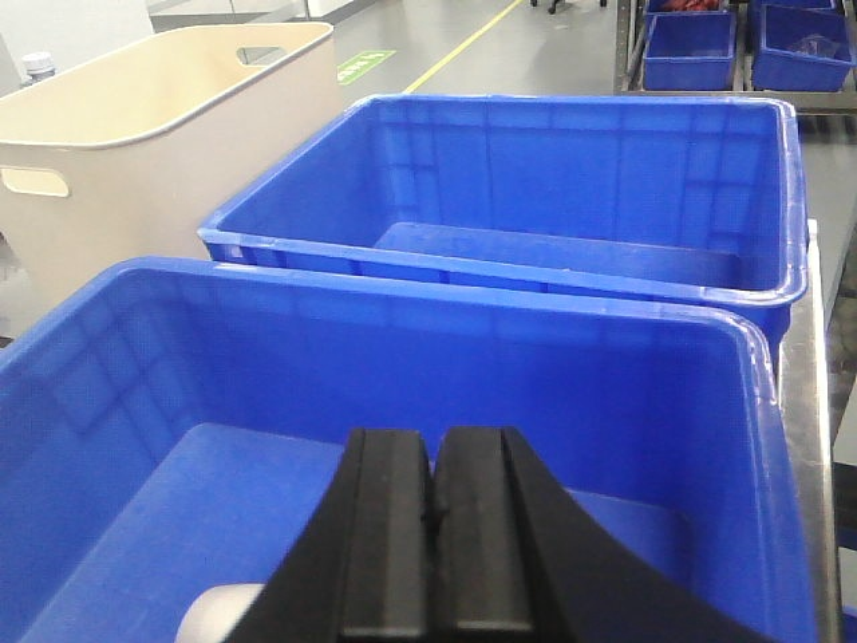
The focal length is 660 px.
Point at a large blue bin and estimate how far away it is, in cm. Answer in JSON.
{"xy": [421, 188], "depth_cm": 75.1}
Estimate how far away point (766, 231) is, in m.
0.49
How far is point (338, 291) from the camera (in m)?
0.41
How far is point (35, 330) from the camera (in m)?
0.41
